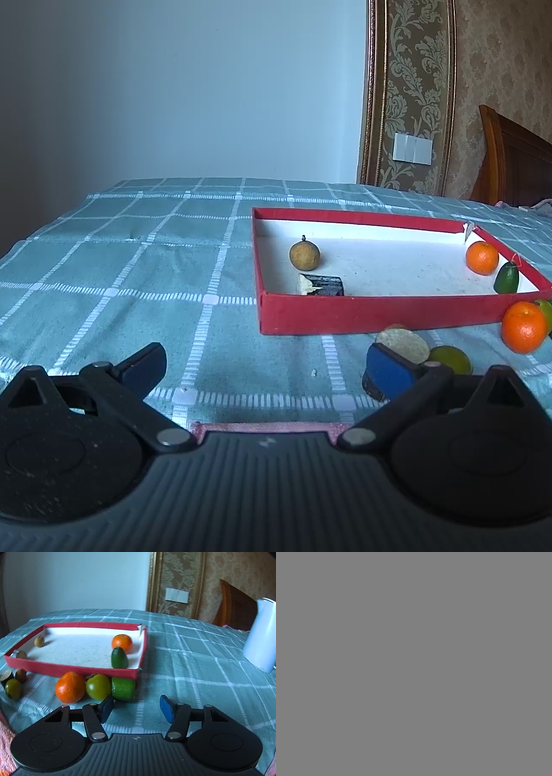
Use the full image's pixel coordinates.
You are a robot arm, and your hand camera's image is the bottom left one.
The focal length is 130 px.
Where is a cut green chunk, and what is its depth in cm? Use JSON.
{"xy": [123, 689], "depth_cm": 15.6}
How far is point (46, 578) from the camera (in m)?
0.592
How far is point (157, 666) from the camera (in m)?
0.243
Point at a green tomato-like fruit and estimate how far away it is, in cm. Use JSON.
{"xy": [98, 687], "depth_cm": 15.5}
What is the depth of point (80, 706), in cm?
15.7
